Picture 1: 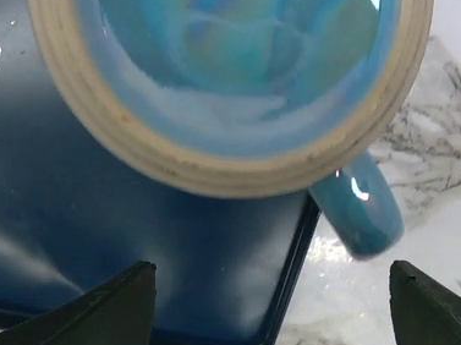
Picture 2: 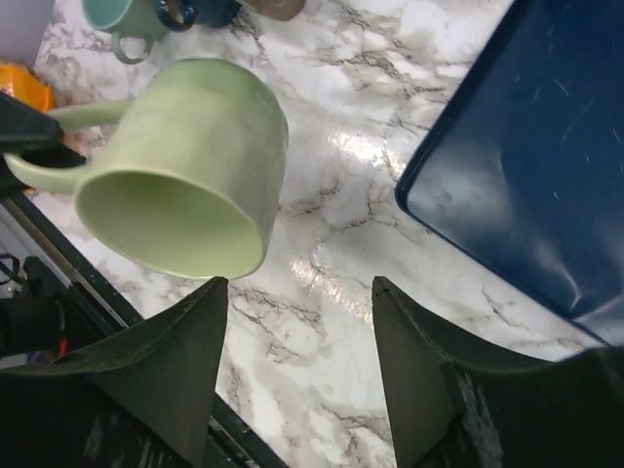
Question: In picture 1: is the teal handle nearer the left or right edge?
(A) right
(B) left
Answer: A

